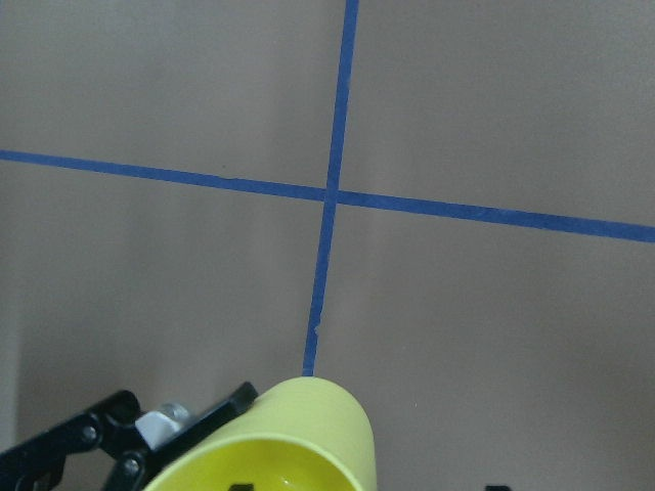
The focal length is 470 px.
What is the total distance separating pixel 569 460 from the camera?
0.305 meters

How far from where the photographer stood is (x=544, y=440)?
310 millimetres

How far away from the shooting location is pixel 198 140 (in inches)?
15.82

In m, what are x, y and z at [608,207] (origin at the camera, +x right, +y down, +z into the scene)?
(0.174, -0.023, 0.293)

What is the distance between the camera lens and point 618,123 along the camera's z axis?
289 millimetres

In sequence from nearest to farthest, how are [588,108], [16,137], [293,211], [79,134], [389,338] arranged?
[588,108] → [389,338] → [293,211] → [79,134] → [16,137]

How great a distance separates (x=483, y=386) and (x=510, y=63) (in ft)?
0.712

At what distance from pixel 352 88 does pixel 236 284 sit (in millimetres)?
181

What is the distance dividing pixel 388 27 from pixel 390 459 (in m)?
0.316

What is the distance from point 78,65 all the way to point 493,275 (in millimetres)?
420

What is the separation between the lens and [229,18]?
0.387 metres

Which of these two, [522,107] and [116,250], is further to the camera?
[116,250]

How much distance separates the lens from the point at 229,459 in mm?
204

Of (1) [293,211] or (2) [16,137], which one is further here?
(2) [16,137]

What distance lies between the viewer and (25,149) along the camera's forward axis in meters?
0.480

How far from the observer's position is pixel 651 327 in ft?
0.940

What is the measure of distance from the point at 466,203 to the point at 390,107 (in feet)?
0.288

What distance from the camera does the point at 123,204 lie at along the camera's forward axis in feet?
1.423

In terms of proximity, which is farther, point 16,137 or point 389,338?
point 16,137

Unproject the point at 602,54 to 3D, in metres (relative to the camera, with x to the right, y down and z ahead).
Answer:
(0.170, -0.117, 0.291)

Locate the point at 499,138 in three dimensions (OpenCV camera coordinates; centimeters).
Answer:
(11.5, -7.0, 31.5)

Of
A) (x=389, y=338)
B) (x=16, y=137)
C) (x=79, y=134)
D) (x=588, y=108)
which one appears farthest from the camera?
(x=16, y=137)

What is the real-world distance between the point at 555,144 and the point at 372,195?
125 millimetres
